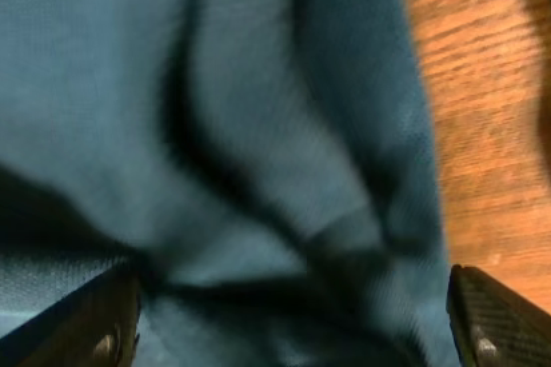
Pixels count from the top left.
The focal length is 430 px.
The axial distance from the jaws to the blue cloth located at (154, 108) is 0.006 meters.
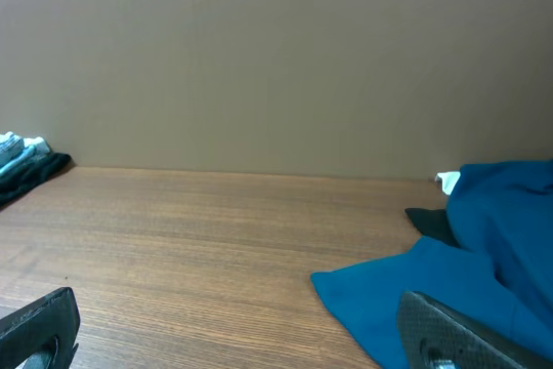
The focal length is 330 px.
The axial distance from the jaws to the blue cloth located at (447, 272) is 0.220 meters.
